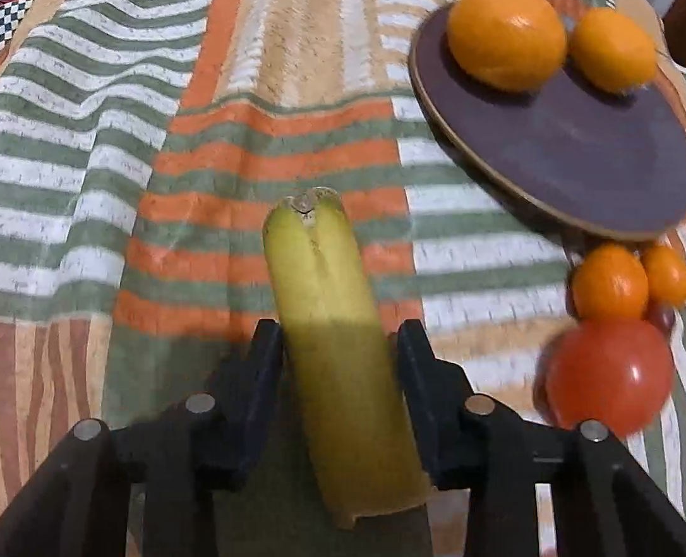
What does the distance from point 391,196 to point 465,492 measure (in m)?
0.121

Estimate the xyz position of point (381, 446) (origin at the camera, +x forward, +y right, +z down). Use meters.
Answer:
(0.093, 0.010, 0.043)

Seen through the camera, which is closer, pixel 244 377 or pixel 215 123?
pixel 244 377

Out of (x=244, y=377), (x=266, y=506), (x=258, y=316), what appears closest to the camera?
(x=244, y=377)

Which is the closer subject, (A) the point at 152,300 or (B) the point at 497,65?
(A) the point at 152,300

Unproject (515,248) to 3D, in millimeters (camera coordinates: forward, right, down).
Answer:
(155, 74, -12)

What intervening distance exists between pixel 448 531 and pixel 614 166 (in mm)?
197

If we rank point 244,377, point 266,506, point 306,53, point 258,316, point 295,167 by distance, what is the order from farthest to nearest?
point 306,53
point 295,167
point 258,316
point 266,506
point 244,377

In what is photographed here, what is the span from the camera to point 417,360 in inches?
3.74

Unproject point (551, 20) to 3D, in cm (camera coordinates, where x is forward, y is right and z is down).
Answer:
(14.8, 11.1, -13.2)

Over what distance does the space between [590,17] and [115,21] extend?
0.311 meters

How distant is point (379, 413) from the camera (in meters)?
0.096

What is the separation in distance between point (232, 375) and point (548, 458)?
0.243ft

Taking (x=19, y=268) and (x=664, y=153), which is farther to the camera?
(x=664, y=153)

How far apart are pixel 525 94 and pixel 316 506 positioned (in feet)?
0.740

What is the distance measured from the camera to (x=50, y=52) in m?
0.146

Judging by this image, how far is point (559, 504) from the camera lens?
0.201ft

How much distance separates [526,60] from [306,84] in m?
0.115

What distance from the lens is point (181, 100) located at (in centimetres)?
17.3

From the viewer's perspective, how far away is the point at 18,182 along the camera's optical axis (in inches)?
5.04

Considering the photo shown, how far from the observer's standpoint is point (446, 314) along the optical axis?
0.471 ft

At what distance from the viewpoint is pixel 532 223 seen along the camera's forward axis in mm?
159

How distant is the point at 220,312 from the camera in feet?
0.457
